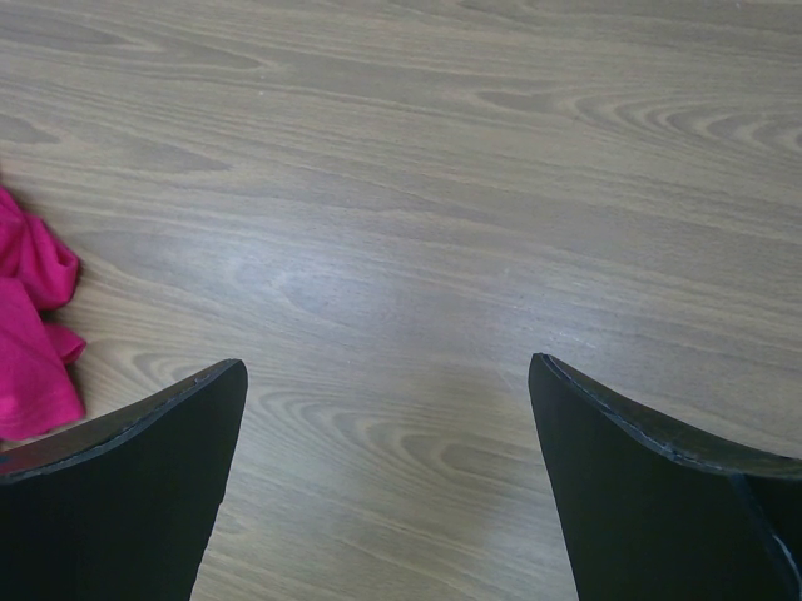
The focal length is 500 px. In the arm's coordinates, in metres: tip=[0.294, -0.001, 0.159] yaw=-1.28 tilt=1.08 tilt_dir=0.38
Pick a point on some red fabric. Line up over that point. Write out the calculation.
Red fabric: at (40, 401)
Where the gripper would land: (434, 384)
Gap right in the picture ≈ -0.232 m
Gap up in the picture ≈ -0.009 m
Picture right, in the arm's axes = (cos(yaw), sin(yaw)) = (cos(-1.28), sin(-1.28)) = (0.287, -0.958)
Picture up, in the arm's axes = (-sin(yaw), cos(yaw)) = (0.958, 0.287)
Move = gap right · picture right + gap up · picture up = -0.232 · (0.287, -0.958) + (-0.009) · (0.958, 0.287) = (-0.075, 0.220) m
New position = tip + move = (0.294, -0.001) + (-0.075, 0.220) = (0.219, 0.219) m
Distance to move = √((-0.075)² + 0.220²) = 0.232 m
Lined up already (within 0.02 m)? 0.232 ≥ 0.02, so no
